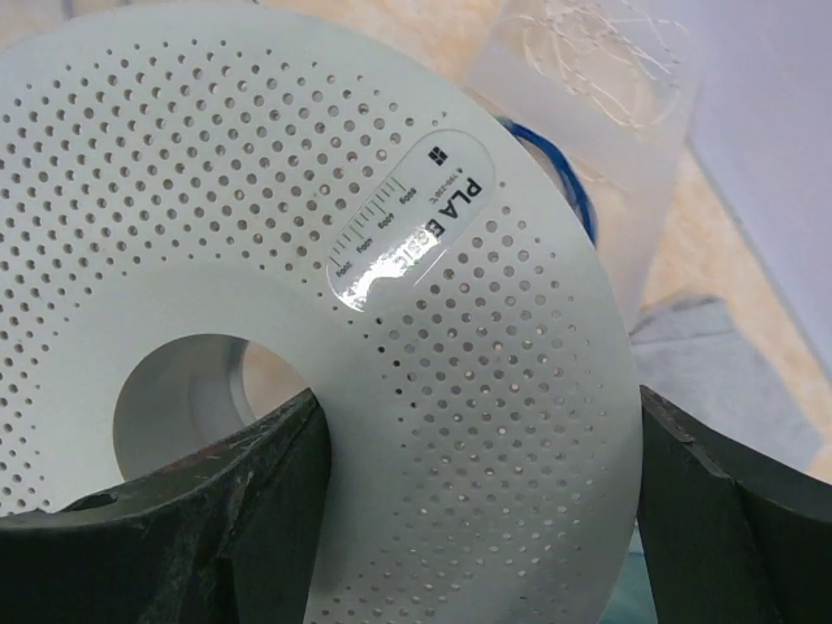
If the gripper was sweeping rightward in the camera view to line up with the perforated flange near x=196, y=146 and stopped now, which describes its error, stopped short or overshot?
overshot
In an image editor, if I drag the perforated flange near x=196, y=146 horizontally until it overlaps the gripper, which direction, right or left, do I drag?
right
If this photo were cut into a left photo and a right photo, which one, right or left, would the grey towel near x=702, y=364 mostly be missing from?
left
